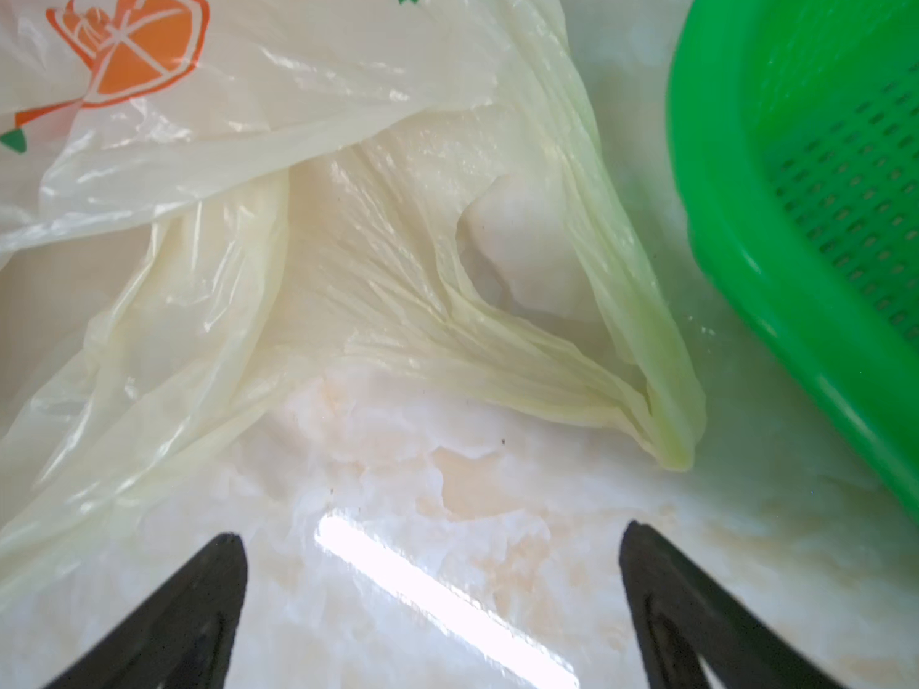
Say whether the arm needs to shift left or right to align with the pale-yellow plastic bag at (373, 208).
left

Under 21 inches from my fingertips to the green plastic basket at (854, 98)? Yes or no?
yes

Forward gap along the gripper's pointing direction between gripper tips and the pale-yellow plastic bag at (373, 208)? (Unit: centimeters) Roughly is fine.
14 centimeters

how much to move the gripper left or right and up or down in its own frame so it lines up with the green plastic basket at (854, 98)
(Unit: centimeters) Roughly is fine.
17 centimeters to the right / 9 centimeters up

